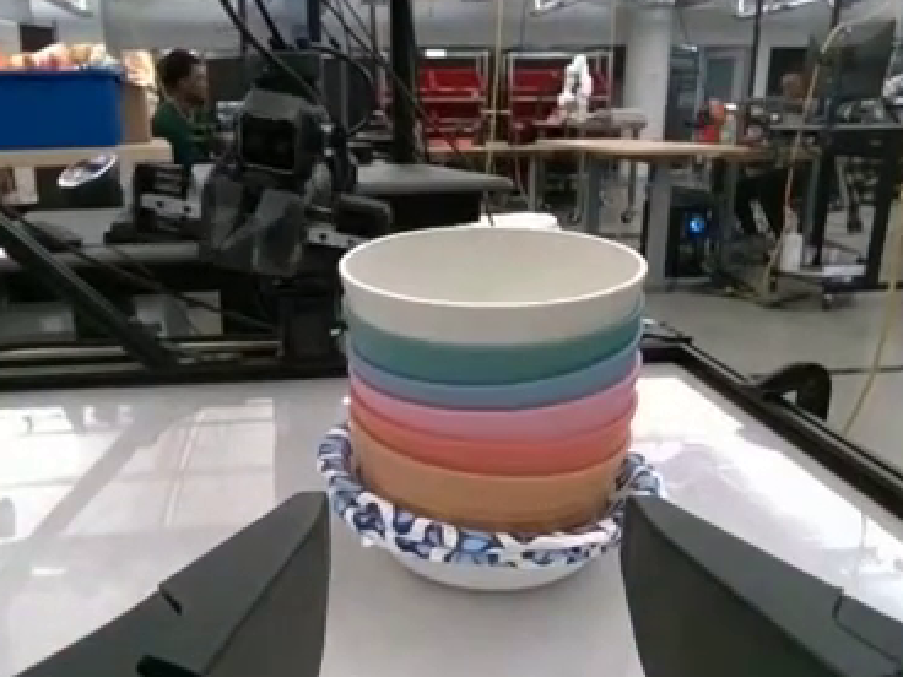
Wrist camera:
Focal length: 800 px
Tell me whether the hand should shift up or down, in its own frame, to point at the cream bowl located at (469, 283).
For pointing at the cream bowl located at (469, 283), the required vertical shift in the tool frame is down.
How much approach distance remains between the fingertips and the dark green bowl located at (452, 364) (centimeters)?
23.6 centimeters ahead.
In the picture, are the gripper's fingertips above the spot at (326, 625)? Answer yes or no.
Yes.
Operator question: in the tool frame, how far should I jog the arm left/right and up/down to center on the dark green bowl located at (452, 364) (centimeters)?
Move 1.4 centimeters to the right and 5.4 centimeters down.
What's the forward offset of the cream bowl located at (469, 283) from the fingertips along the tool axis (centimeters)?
36.1 centimeters from the fingertips.
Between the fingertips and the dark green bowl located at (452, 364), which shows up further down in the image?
In the image, the fingertips appear further down.
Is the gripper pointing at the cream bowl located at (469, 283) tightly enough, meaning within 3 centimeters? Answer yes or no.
no
